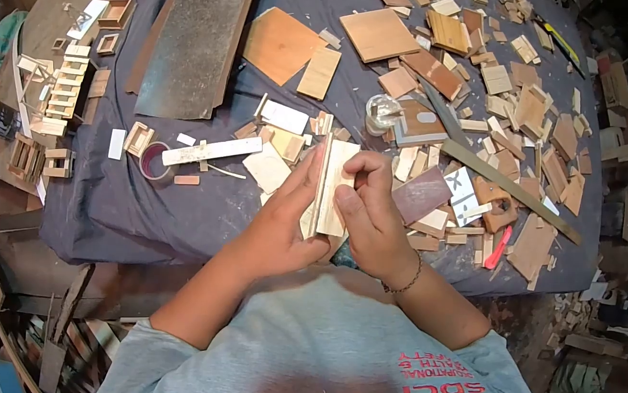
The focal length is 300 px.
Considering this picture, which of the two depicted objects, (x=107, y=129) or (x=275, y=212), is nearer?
(x=275, y=212)

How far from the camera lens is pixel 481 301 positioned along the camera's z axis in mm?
1417

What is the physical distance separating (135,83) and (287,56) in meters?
0.39

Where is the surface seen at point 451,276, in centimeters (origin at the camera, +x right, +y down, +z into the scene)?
(33.1, 19.6, 63.7)

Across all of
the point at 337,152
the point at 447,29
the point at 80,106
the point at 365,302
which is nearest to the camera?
the point at 337,152

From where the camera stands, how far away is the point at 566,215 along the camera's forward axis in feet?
2.19

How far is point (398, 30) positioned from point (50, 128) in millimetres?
912

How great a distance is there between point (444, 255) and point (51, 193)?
3.283ft

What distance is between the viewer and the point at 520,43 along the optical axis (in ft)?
2.33

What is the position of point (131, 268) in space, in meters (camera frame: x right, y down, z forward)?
(-0.692, 0.284, 0.946)

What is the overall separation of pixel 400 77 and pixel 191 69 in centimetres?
50.9

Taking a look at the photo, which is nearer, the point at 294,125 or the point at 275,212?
the point at 275,212

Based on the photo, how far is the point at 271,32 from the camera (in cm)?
64.8

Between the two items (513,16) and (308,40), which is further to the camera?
(513,16)

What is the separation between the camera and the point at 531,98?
679mm

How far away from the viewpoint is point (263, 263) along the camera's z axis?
0.30 metres

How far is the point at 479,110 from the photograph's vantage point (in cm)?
68.2

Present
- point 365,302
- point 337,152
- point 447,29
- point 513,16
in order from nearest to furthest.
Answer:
1. point 337,152
2. point 365,302
3. point 447,29
4. point 513,16

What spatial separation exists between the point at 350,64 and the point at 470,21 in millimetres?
406

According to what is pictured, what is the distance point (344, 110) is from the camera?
645mm

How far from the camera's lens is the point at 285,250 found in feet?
0.97

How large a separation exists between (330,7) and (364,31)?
0.12 meters

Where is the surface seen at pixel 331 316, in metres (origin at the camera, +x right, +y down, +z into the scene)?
(0.020, 0.132, 0.304)
